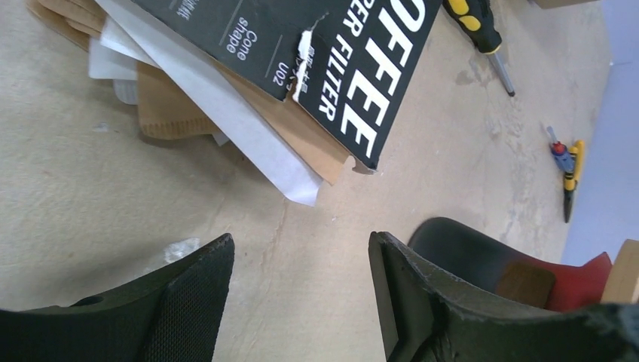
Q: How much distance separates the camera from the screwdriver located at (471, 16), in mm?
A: About 256 mm
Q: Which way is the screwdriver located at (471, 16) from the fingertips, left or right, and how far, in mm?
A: 126 mm to the right
